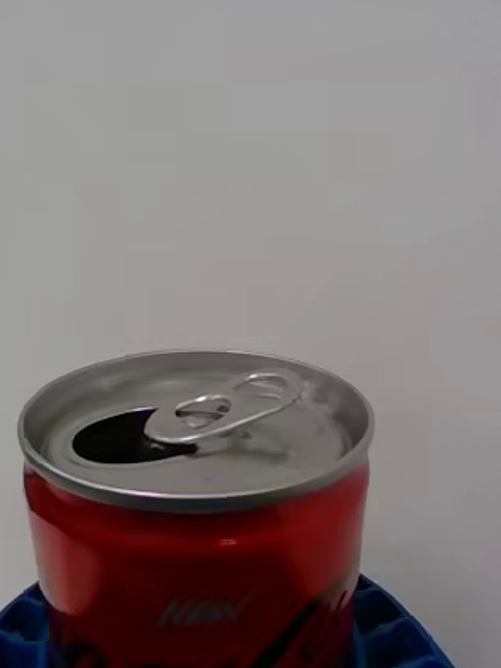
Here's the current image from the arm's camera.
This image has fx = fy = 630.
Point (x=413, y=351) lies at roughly 0.186m from the camera.
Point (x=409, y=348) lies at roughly 0.187m from the camera.
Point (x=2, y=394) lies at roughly 0.335m from the camera.
